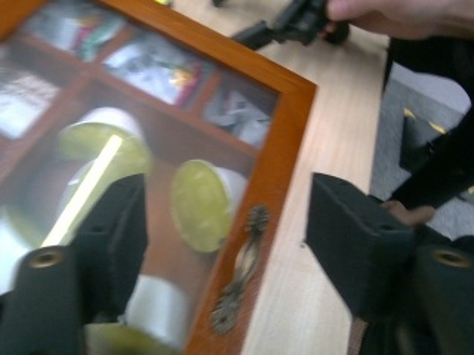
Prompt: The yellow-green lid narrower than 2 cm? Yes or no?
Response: No.

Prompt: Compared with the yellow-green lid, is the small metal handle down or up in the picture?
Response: Down.

